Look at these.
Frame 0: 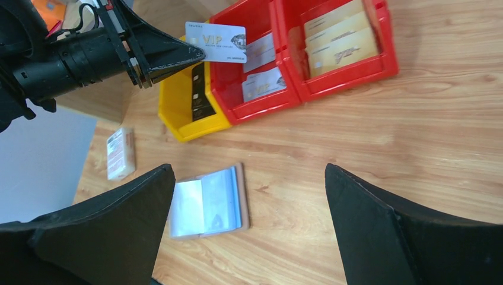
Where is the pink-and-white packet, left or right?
Left.

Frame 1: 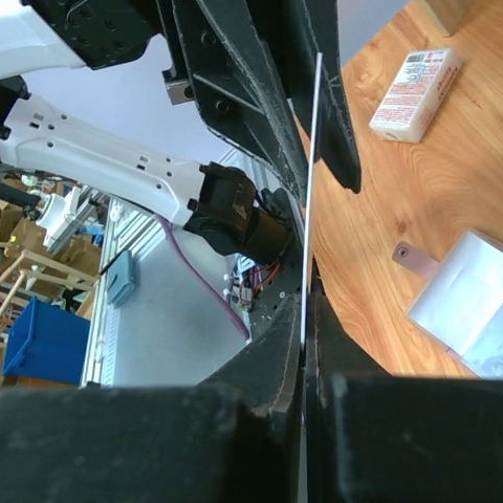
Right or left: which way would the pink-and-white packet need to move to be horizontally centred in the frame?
Left.

